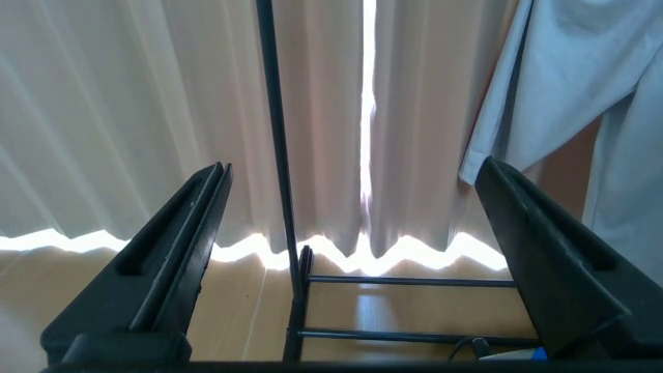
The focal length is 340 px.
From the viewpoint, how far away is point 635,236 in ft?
1.945

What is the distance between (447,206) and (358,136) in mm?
317

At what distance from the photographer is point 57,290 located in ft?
3.251

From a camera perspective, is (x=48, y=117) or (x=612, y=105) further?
(x=48, y=117)

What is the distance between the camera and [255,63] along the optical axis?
0.696m

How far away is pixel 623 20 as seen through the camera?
52.2cm

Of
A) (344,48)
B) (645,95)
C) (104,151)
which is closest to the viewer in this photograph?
(645,95)

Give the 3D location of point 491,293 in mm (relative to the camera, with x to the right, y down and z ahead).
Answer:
(434, 292, 903)

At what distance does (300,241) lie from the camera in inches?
40.43

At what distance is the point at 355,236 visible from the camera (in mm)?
971

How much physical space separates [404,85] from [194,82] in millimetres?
460

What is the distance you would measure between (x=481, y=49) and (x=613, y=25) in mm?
202

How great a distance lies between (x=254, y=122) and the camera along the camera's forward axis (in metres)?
0.782

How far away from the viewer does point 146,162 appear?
89.3cm

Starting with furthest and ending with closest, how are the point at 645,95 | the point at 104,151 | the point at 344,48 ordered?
1. the point at 104,151
2. the point at 344,48
3. the point at 645,95

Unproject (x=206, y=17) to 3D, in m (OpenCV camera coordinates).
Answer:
(-0.246, -0.336, 0.676)

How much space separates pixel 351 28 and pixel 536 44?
13.50 inches

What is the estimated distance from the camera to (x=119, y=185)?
94.1 centimetres

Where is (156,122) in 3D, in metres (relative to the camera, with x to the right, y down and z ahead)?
(-0.429, -0.154, 0.840)

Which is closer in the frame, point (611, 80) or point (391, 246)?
point (611, 80)

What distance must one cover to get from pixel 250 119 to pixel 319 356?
0.580 m

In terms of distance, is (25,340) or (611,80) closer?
(611,80)

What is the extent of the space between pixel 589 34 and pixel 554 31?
5.4 centimetres
